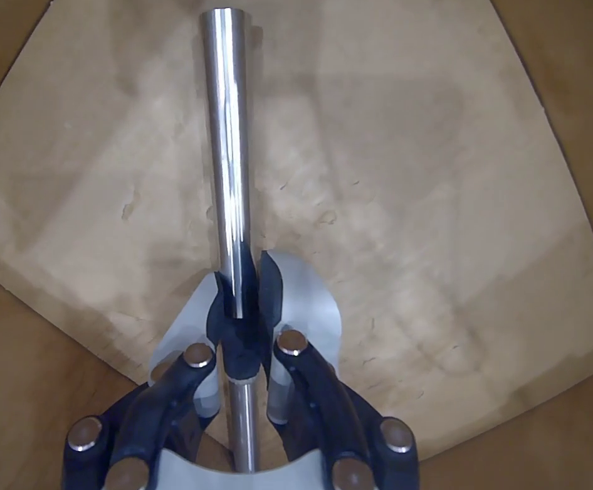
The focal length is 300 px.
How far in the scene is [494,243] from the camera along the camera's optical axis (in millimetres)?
137

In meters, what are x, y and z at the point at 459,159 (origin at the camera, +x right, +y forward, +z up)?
(0.060, 0.123, 0.031)

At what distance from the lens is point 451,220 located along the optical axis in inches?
5.20

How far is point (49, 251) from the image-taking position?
122 mm

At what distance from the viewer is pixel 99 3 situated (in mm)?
92

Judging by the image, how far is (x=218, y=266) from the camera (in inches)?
5.21

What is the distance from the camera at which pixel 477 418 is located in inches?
7.06

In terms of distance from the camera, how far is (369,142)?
0.385ft

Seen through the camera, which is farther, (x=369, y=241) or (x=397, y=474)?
(x=369, y=241)

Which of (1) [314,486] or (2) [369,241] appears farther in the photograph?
(2) [369,241]

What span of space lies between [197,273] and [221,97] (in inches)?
2.88

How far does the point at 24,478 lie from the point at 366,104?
7.22 inches

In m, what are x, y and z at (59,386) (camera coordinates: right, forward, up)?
(-0.108, 0.120, -0.065)

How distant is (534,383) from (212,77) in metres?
0.213

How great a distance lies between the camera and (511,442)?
0.172 meters

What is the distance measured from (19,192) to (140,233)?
0.053 metres

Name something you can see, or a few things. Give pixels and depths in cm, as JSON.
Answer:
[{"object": "box", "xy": [426, 149], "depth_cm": 12.0}]

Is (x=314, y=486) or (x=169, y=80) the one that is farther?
(x=169, y=80)
